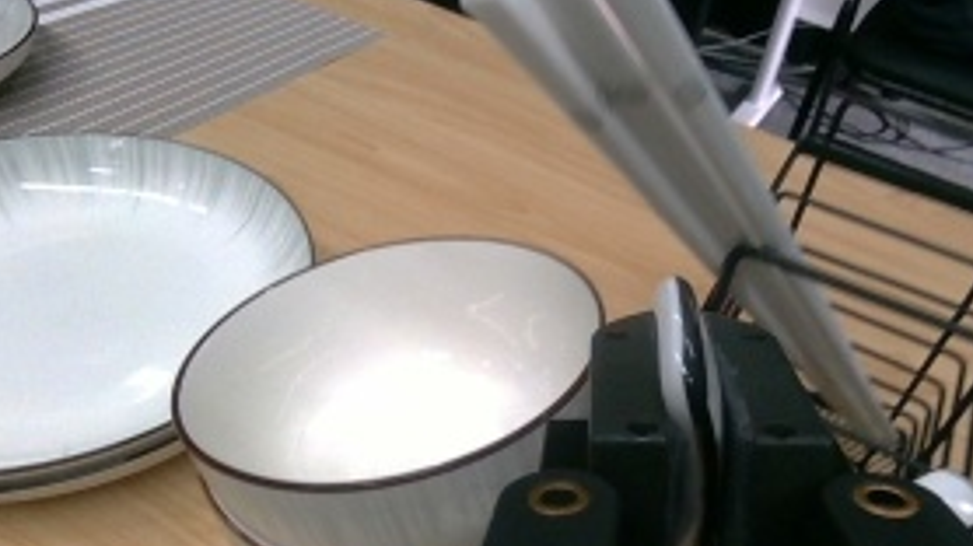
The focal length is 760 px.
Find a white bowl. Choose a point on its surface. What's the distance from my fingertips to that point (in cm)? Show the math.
Where the fingertips would meet: at (660, 389), depth ≈ 11.2 cm
White bowl: at (390, 386), depth ≈ 24.4 cm
Forward = object depth - fingertip depth = 24.4 - 11.2 = 13.2 cm
Right of the fingertips ≈ -7.6 cm
Down from the fingertips ≈ 0.7 cm
Distance = √(forward² + right² + down²) = √(13.2² + (-7.6)² + 0.7²) = 15.2 cm
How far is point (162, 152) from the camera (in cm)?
33.4
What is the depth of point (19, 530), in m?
0.24
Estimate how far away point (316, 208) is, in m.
0.39
